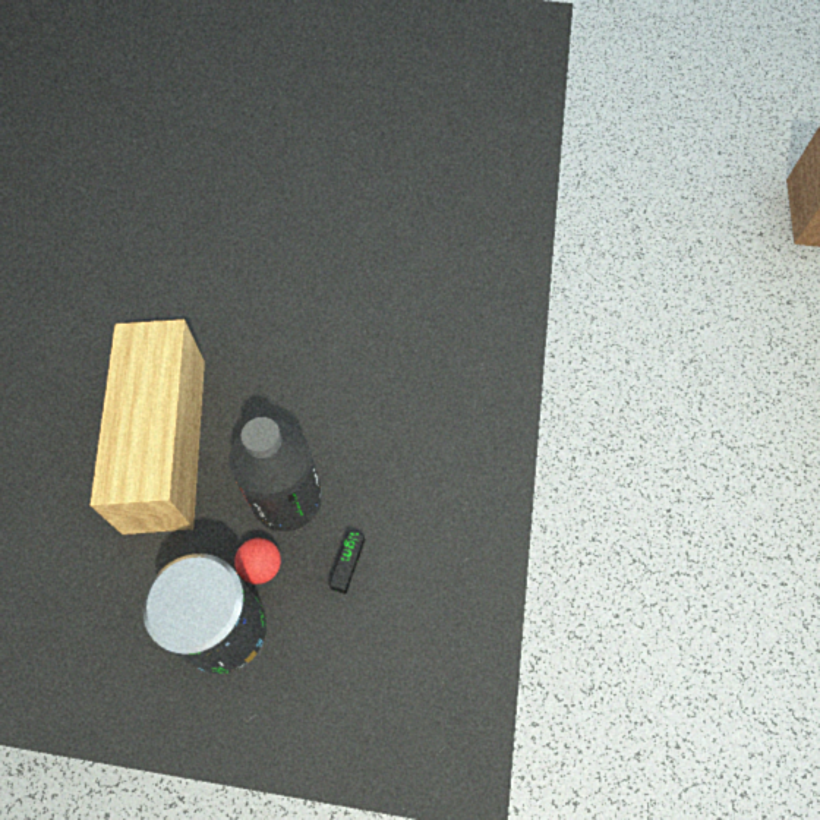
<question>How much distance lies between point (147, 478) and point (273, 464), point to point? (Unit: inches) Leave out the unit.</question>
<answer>4.8</answer>
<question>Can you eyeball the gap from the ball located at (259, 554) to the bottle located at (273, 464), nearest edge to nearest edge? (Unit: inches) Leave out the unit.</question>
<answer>0.6</answer>
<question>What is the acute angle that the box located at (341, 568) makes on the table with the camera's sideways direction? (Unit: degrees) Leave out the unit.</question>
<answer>73</answer>
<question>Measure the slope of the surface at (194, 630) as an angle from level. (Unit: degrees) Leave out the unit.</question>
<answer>0</answer>
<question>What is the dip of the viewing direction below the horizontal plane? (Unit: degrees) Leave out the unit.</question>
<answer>62</answer>
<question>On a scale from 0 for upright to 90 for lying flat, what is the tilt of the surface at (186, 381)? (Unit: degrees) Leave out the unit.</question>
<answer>1</answer>
